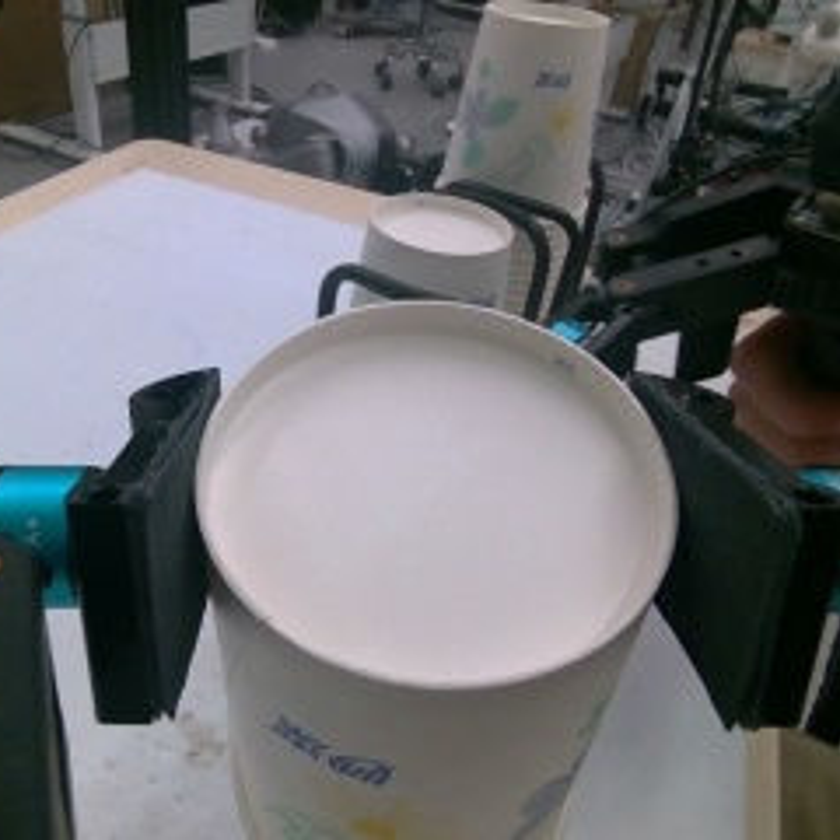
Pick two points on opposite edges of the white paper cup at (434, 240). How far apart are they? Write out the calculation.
Physical size ≈ 5.1 cm
Opposite edges: (372, 220), (508, 265)
Size in the image = sqrt((508 - 372)^2 + (265 - 220)^2) = 143 px
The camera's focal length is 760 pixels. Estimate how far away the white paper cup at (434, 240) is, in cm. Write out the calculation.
Depth = focal length * physical size / size in the image = 760 * 5.1 / 143 = 27.1 cm
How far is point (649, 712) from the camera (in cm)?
28.2
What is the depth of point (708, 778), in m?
0.264
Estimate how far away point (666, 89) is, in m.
3.157
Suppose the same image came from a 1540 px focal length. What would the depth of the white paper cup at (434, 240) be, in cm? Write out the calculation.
Depth = focal length * physical size / size in the image = 1540 * 5.1 / 143 = 54.9 cm
